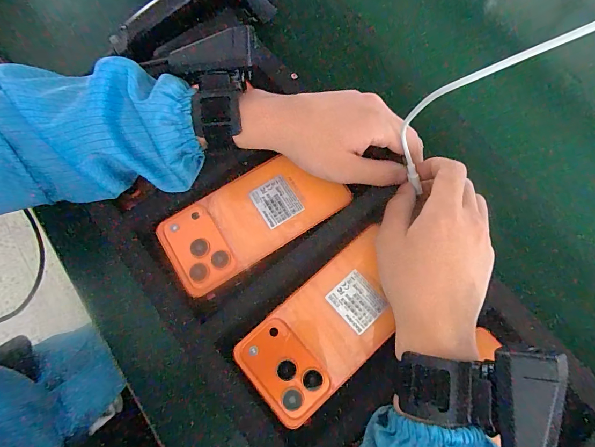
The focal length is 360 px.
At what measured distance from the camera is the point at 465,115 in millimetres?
679

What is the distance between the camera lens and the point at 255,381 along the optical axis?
0.274 metres

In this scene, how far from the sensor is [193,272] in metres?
0.299

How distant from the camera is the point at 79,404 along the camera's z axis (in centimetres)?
38.1

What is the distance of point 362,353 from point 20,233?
1.199 meters

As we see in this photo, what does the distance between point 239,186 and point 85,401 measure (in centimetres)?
29.3

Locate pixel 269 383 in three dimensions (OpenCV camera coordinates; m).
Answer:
(-0.022, 0.122, 0.273)

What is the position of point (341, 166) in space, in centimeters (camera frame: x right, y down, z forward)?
(3.4, -4.5, 27.8)

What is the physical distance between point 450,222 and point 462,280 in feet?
0.128

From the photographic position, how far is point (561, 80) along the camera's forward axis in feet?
1.884

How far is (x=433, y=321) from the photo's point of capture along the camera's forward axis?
0.226 metres

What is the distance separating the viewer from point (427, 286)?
0.233 metres

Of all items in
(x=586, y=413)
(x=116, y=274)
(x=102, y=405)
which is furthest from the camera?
(x=102, y=405)

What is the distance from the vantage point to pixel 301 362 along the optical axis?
0.277 meters

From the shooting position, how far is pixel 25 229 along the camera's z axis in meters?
1.084

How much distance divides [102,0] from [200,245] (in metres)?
0.371

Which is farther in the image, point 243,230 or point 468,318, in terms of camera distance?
point 243,230

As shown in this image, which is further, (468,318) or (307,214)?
(307,214)

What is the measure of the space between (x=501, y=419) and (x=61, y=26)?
630 millimetres

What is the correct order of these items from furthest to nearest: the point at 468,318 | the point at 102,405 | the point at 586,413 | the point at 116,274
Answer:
1. the point at 102,405
2. the point at 116,274
3. the point at 586,413
4. the point at 468,318

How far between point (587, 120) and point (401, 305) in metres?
0.583

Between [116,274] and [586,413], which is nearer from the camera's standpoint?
[586,413]

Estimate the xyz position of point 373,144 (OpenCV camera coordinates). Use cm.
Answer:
(5.9, -6.1, 27.8)
